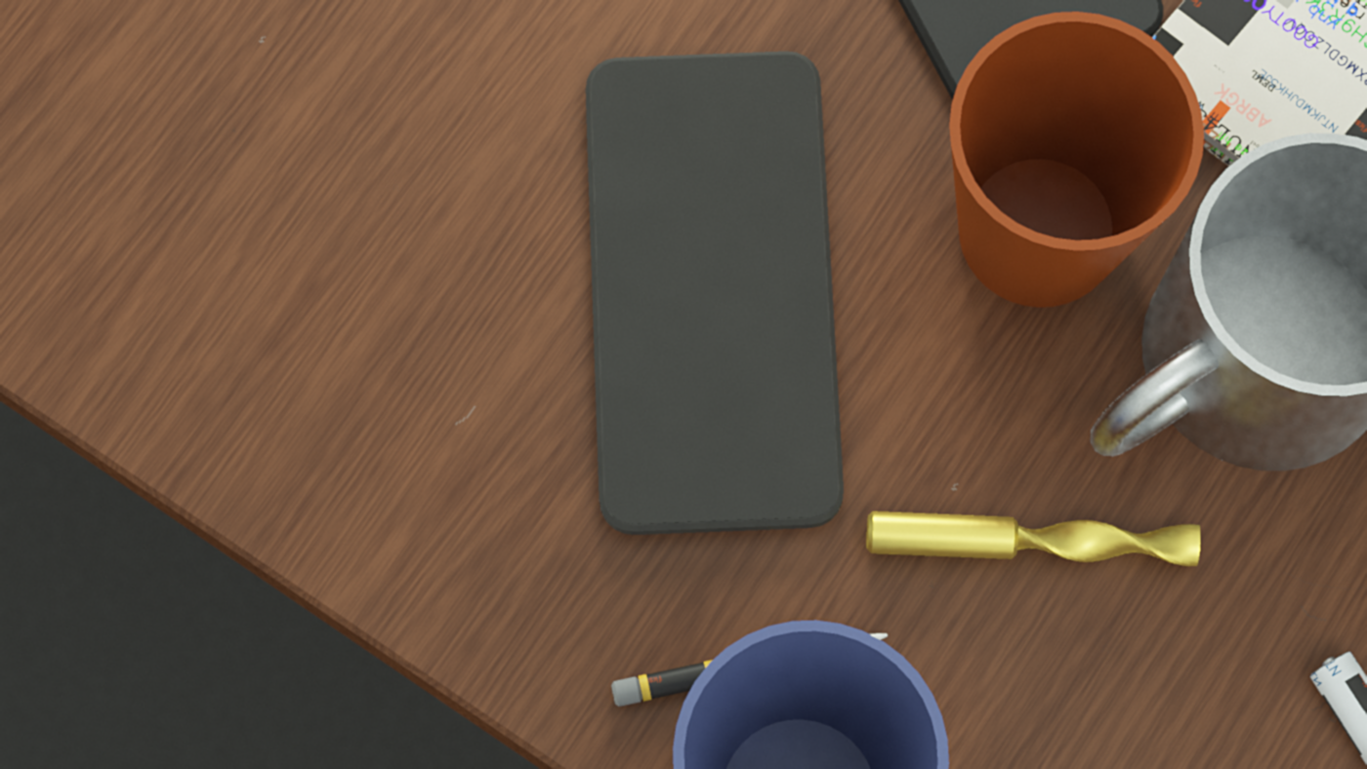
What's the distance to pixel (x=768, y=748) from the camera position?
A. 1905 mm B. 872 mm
B. 872 mm
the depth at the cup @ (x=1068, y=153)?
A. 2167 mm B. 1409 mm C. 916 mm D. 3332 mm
C. 916 mm
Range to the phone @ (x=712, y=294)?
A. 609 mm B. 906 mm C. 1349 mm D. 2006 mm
B. 906 mm
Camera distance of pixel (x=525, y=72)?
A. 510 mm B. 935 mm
B. 935 mm
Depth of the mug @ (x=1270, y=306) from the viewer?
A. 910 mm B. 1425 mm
A. 910 mm
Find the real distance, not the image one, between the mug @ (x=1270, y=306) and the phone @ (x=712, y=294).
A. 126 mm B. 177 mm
B. 177 mm
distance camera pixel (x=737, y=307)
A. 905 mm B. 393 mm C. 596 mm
A. 905 mm
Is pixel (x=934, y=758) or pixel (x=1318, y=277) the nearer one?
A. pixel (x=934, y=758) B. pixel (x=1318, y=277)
A. pixel (x=934, y=758)
